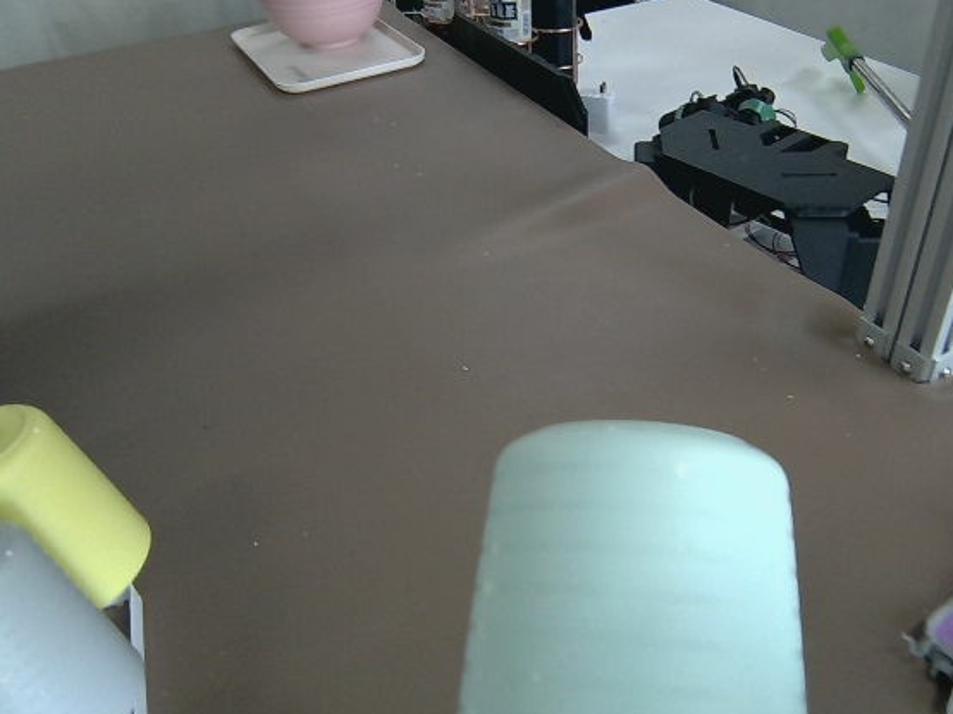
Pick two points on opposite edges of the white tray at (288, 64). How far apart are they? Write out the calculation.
Actual size: about 26.3 cm
Edge pixels: (250, 58), (424, 55)
Size in the image = sqrt((424 - 250)^2 + (58 - 55)^2) = 174 px
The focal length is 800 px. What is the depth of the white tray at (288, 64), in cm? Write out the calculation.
Distance from the camera = focal length * actual size / size in the image = 800 * 26.3 / 174 = 120.9 cm
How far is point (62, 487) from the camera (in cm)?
34.0
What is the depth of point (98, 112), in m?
1.054
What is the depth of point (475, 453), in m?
0.536
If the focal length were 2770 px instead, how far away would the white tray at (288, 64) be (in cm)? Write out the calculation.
Distance from the camera = focal length * actual size / size in the image = 2770 * 26.3 / 174 = 418.7 cm
